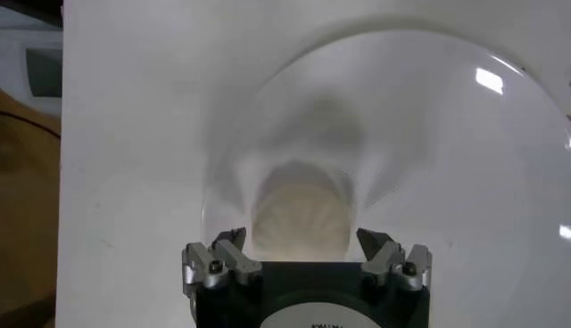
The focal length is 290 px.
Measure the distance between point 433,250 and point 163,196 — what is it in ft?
0.798

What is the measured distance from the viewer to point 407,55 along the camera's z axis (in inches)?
9.07

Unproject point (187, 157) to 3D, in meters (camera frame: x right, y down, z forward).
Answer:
(-0.089, -0.007, 0.258)

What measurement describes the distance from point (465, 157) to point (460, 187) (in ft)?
0.087

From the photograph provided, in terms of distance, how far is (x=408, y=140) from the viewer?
9.84 inches

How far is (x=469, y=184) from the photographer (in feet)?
0.829

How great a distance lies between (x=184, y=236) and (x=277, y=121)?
0.132 m

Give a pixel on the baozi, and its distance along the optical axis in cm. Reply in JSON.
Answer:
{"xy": [299, 215], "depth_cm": 22.5}

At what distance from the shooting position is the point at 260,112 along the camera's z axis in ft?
0.759

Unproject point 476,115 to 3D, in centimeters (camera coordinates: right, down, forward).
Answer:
(15.7, -4.2, 24.2)

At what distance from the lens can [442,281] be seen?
257mm

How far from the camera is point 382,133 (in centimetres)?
24.9

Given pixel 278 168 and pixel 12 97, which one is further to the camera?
pixel 12 97

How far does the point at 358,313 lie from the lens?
12.4 centimetres

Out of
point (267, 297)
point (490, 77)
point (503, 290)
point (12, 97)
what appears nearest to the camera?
point (267, 297)

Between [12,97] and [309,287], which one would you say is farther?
[12,97]

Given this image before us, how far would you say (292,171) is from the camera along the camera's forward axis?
0.818ft

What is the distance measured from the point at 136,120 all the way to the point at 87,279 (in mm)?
151
